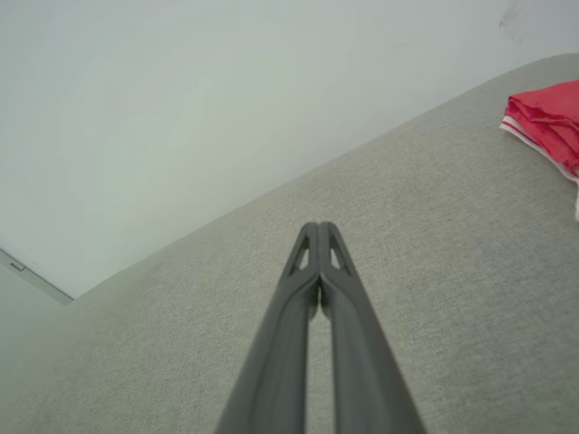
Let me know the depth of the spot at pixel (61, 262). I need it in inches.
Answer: around 36.4 inches
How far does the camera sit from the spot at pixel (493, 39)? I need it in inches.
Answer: around 19.9 inches
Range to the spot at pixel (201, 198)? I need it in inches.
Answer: around 29.7 inches
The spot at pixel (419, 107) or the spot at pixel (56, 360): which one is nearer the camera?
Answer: the spot at pixel (56, 360)
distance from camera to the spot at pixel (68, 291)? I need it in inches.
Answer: around 39.3 inches
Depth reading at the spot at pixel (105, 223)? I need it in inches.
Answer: around 32.5 inches
